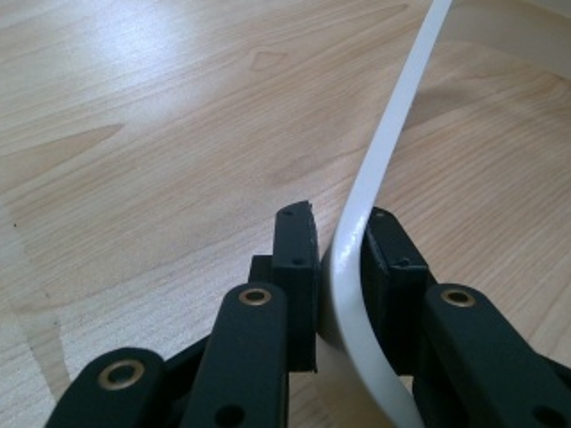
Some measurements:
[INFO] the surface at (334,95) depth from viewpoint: 179 mm
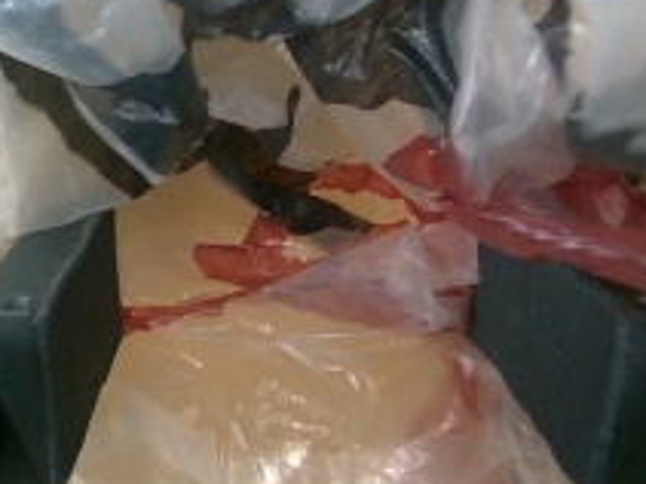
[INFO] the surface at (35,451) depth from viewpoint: 70 mm
